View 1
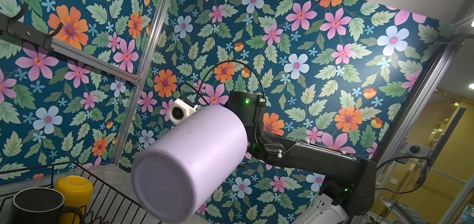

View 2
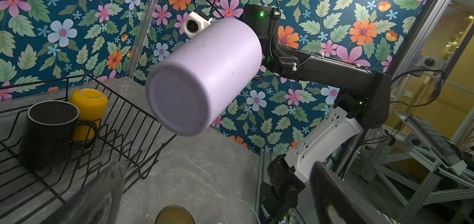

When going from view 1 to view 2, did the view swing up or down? down
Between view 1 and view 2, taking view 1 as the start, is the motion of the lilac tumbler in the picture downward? no
